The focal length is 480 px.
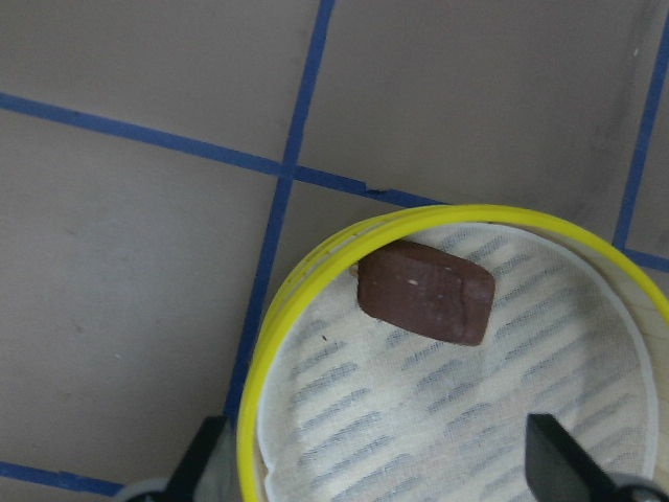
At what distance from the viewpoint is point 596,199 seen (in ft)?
1.151

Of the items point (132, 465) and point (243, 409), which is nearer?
point (243, 409)

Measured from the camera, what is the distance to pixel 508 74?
341 millimetres

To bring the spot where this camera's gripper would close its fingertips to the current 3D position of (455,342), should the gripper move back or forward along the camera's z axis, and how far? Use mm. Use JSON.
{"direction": "forward", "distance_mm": 78}

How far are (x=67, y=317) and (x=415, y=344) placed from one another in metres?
0.232

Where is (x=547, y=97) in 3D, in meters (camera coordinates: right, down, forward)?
(0.148, -0.109, 0.344)

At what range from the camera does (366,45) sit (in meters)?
0.332

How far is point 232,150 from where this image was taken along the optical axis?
12.88 inches

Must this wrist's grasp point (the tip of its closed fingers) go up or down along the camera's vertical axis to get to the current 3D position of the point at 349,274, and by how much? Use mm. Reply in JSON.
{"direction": "up", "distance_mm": 46}

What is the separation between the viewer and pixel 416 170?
0.339 meters

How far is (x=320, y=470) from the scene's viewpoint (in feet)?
0.831

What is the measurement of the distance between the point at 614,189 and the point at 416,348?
209 mm

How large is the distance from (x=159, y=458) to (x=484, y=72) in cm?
35.1

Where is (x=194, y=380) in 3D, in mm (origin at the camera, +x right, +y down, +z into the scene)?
(-99, 89, 332)

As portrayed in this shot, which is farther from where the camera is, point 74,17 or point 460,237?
point 74,17

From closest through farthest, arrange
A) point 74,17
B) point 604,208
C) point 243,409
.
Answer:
point 243,409, point 74,17, point 604,208

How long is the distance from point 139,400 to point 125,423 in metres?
0.018

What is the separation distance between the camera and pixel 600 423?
26.4 centimetres

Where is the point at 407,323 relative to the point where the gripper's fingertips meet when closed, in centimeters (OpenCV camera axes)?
(2.1, -2.3, 7.5)

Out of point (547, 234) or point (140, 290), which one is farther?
point (140, 290)

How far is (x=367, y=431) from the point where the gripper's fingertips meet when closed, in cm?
10.2

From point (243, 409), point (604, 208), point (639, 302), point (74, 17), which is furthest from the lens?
point (604, 208)

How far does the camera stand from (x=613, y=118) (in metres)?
0.349

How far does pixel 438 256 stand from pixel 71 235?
9.53 inches

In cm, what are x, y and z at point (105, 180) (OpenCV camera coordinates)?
(-15.6, -4.6, 32.1)

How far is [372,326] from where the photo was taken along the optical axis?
0.253 metres

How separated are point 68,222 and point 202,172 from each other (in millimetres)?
94
